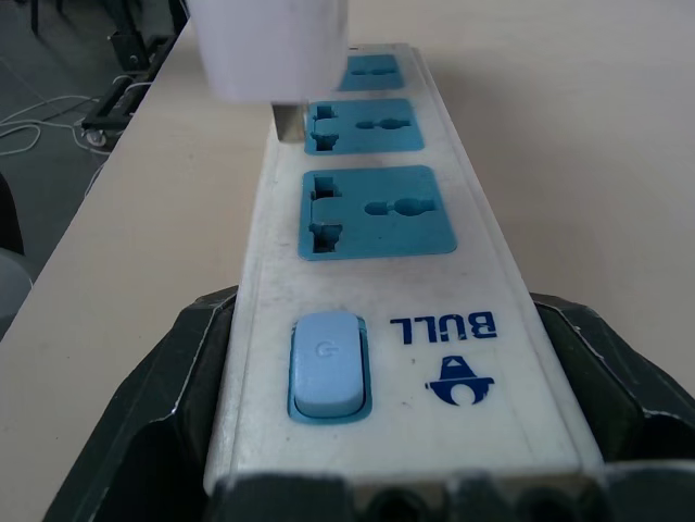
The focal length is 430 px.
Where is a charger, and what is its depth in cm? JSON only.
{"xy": [273, 49], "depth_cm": 6.0}
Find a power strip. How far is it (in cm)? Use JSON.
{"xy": [375, 223], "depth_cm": 8.9}
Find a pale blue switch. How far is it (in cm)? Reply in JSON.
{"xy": [327, 364], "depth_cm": 6.4}
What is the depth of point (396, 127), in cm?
12.2
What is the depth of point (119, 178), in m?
0.166
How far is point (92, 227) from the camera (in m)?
0.146
